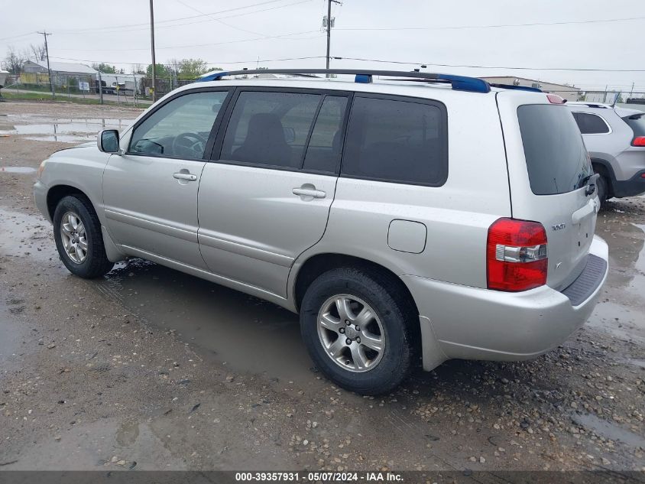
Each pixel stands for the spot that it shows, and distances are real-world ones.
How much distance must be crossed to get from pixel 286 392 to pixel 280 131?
172 cm

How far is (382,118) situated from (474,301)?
1207mm

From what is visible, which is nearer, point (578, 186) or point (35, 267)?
point (578, 186)

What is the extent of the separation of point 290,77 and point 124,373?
7.71 ft

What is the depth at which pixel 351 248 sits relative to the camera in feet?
9.93

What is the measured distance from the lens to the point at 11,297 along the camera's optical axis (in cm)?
452

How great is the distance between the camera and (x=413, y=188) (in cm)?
287

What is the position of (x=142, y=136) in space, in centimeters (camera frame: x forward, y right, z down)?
(438, -151, -89)

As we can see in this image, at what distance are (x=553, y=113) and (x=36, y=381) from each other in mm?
3617

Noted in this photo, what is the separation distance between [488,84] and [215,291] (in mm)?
2988

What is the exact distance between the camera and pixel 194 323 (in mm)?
4173

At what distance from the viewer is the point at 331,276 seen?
3.20 metres

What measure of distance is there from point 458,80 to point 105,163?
309 cm

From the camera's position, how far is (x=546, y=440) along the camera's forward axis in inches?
114

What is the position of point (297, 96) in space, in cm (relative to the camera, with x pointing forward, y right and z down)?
(352, -17, -98)

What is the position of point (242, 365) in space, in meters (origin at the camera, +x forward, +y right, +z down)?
(3.58, -0.55, 0.85)

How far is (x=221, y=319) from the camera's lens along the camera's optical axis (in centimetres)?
428

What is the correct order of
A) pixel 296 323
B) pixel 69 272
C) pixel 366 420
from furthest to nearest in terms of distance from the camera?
1. pixel 69 272
2. pixel 296 323
3. pixel 366 420

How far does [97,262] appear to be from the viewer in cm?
478

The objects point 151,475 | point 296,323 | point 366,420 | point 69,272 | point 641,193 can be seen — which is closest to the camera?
point 151,475

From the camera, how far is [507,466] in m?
2.69

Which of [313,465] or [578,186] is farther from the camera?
[578,186]

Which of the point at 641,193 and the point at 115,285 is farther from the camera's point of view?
the point at 641,193
